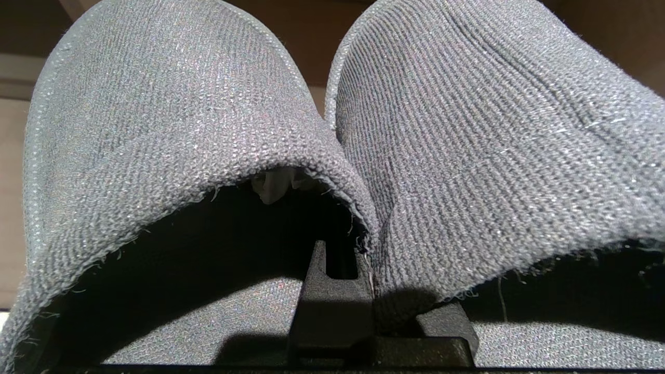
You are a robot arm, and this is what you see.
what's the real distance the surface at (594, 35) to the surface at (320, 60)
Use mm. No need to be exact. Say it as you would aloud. Seven hundred forty-six millimetres.
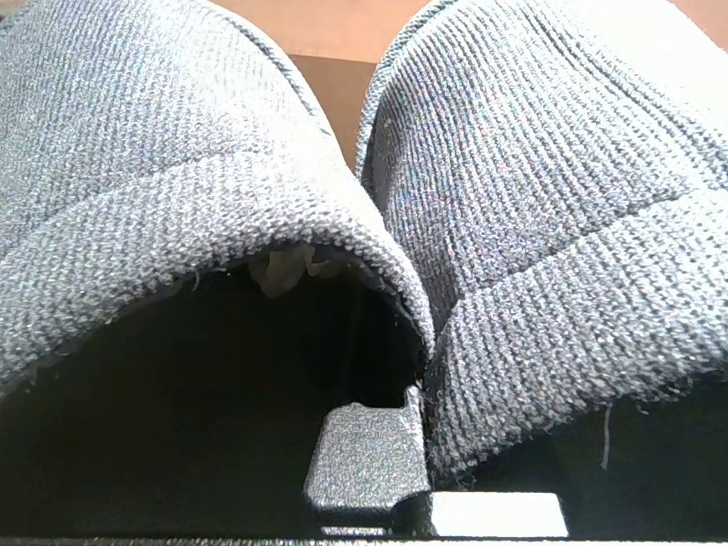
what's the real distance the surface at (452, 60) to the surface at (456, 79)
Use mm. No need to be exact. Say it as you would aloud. Six millimetres.
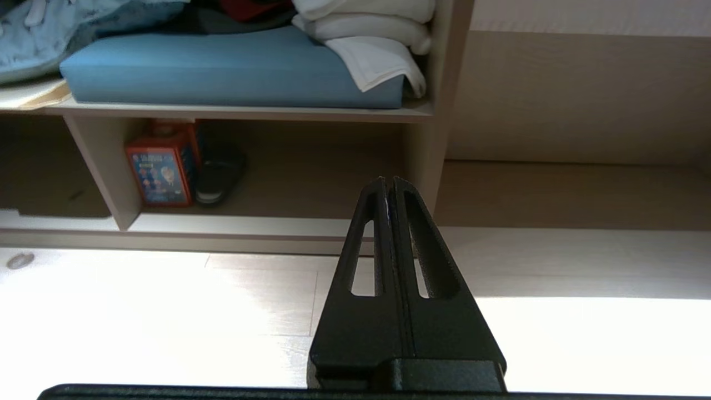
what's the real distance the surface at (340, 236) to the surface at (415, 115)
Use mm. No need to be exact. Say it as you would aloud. Three hundred eighty millimetres.
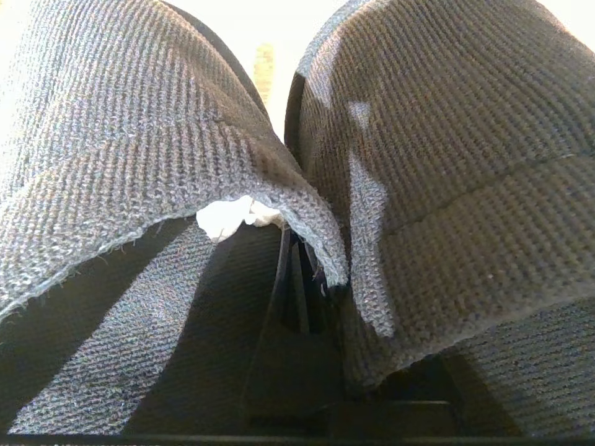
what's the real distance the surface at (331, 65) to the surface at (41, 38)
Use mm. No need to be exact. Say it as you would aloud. Eighty-one millimetres.
